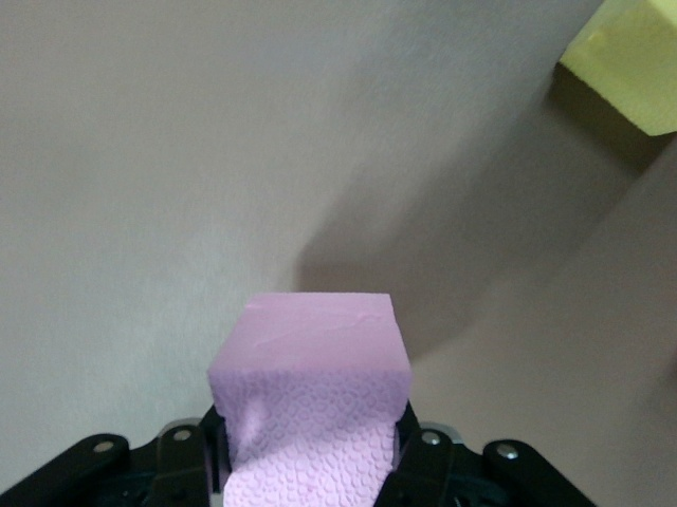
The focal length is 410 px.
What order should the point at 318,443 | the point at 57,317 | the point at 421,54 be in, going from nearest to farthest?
1. the point at 318,443
2. the point at 421,54
3. the point at 57,317

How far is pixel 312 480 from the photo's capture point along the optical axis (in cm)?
12.4

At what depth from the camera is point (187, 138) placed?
0.661 feet

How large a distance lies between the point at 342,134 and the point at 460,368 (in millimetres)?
135

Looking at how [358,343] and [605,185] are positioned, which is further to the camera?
[605,185]

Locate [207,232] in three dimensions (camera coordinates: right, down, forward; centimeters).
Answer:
(-6.8, -1.3, 20.9)

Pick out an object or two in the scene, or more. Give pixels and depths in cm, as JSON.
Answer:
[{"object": "pink cube", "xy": [311, 407], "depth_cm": 11.8}]

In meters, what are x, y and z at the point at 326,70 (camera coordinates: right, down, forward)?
(-0.007, -0.089, 0.194)

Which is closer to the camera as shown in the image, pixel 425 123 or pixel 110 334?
pixel 425 123

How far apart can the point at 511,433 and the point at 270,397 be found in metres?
0.16

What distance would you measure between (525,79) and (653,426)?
194 millimetres

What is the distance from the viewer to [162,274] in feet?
0.70

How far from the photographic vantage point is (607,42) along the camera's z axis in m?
0.15

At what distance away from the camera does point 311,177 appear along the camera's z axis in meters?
0.20

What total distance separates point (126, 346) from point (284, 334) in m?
0.13

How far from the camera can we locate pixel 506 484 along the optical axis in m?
0.10

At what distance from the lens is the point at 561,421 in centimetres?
22.0

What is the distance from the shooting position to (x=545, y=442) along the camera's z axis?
0.728ft
